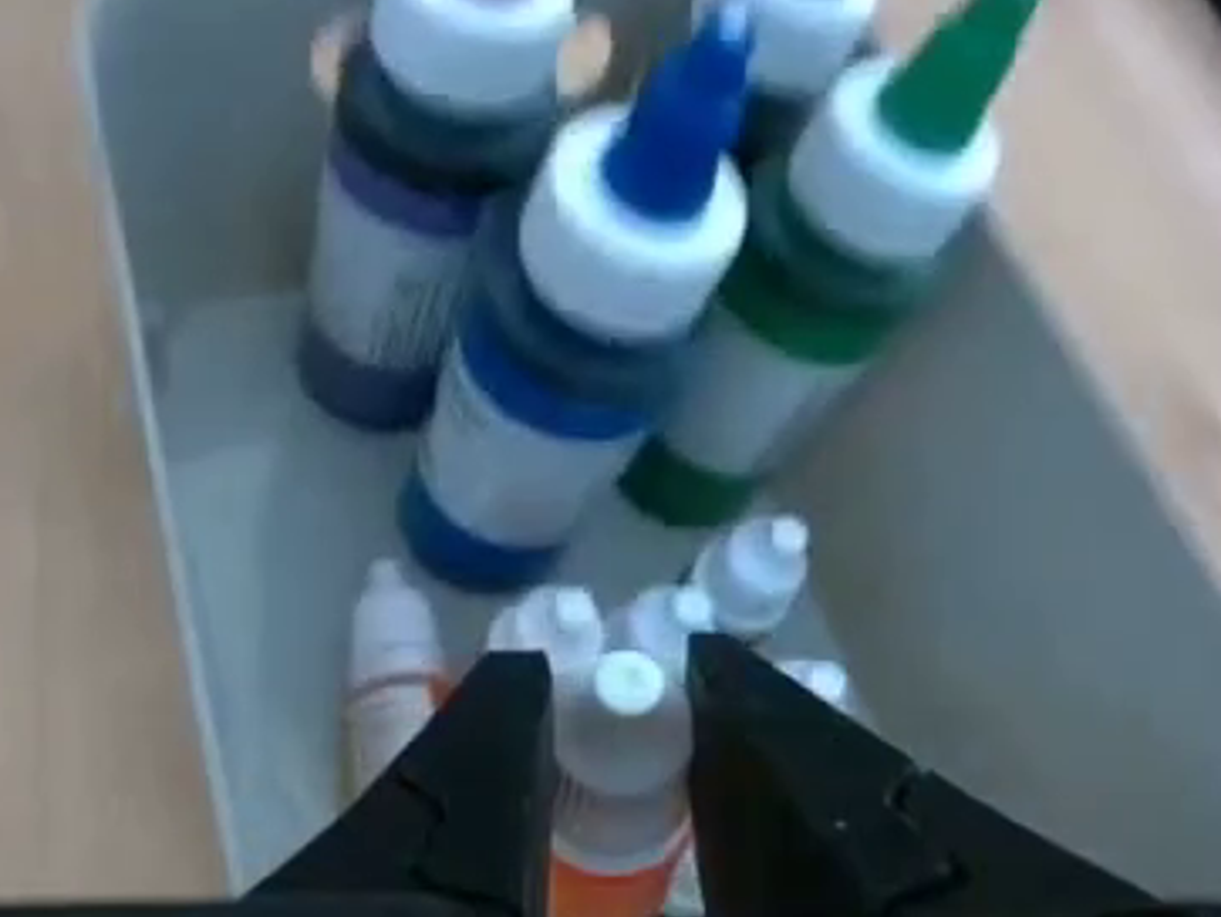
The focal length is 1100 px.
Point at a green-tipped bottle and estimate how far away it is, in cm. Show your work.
Pixel: (865, 200)
Edge pixels: (759, 170), (918, 305)
Span in pixels = sqrt((918 - 759)^2 + (305 - 170)^2) = 209 px
Actual span ≈ 3.2 cm
Depth = focal length * actual span / span in pixels = 1100 * 3.2 / 209 = 16.8 cm
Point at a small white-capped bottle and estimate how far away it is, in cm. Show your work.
Pixel: (753, 564)
Edge pixels: (722, 536), (791, 605)
Span in pixels = sqrt((791 - 722)^2 + (605 - 536)^2) = 98 px
Actual span ≈ 1.5 cm
Depth = focal length * actual span / span in pixels = 1100 * 1.5 / 98 = 16.8 cm
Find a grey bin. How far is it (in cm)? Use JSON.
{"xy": [1023, 615], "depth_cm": 17.4}
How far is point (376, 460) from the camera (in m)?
0.222
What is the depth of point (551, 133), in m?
0.172
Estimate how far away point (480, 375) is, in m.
0.163
